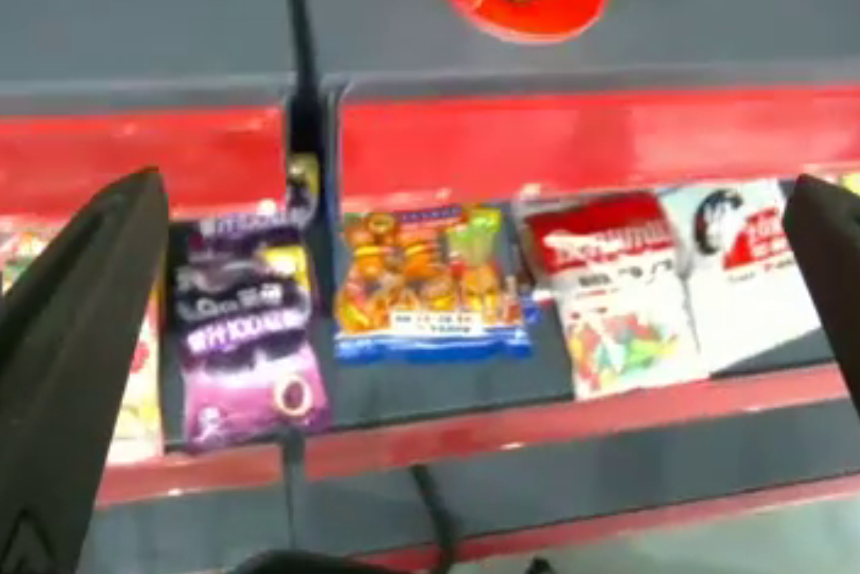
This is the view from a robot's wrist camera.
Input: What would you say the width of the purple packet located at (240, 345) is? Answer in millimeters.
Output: 101 millimeters
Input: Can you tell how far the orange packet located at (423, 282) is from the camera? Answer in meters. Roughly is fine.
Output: 0.66 meters
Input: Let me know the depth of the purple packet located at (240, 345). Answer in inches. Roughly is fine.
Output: 25 inches
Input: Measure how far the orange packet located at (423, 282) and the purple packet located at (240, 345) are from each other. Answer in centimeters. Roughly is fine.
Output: 16 centimeters
